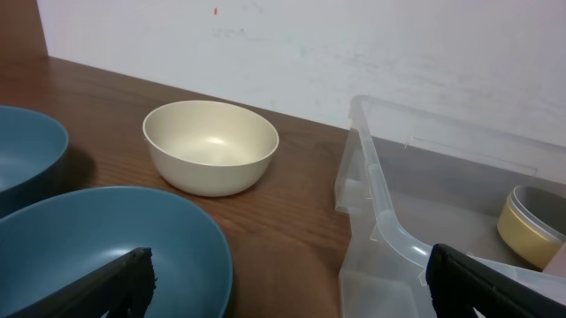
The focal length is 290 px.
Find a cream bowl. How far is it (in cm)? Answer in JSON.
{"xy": [213, 141], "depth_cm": 43.8}
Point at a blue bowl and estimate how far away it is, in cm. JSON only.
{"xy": [80, 229], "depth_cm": 24.5}
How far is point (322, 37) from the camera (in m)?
0.526
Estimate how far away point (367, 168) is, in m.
0.220
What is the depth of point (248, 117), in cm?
42.5
